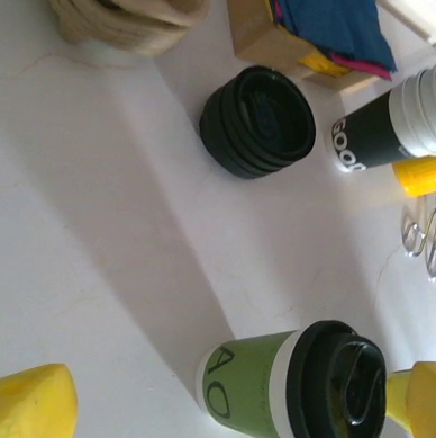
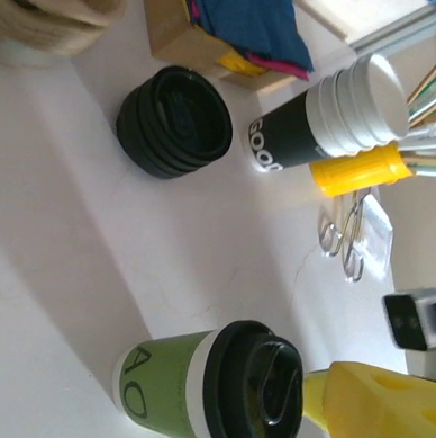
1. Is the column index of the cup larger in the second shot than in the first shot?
no
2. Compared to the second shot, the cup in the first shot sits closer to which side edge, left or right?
right
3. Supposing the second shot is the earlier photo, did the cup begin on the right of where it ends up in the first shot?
no
